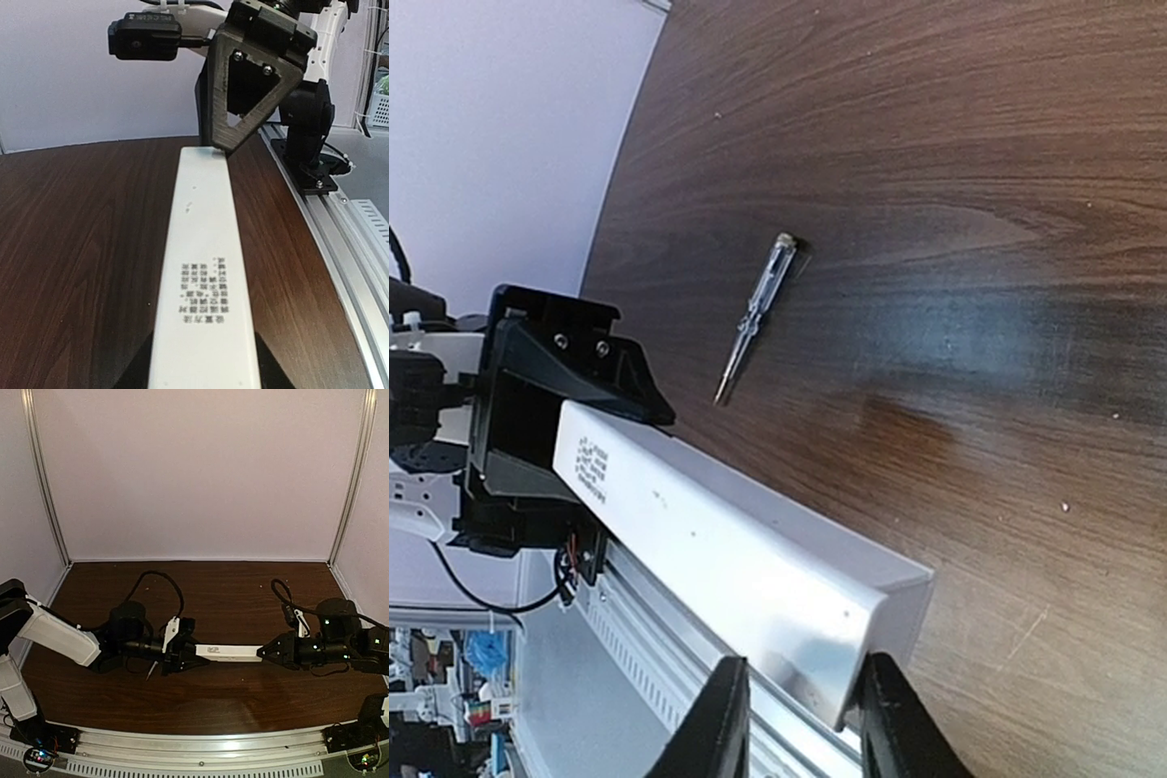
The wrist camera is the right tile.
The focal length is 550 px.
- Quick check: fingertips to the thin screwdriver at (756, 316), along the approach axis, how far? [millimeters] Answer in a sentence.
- The thin screwdriver at (756, 316) lies ahead of the gripper tips, along the gripper axis, by 299 millimeters.
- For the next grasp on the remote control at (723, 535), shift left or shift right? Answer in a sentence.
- The remote control at (723, 535) is positioned to the gripper's left.
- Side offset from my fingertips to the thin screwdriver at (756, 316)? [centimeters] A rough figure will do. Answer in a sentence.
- Measured left/right from the fingertips, the thin screwdriver at (756, 316) sits 3 centimeters left.
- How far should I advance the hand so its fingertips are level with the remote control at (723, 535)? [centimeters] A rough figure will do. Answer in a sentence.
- The forward distance from the fingertips along the gripper's axis to the remote control at (723, 535) is 3 centimeters.
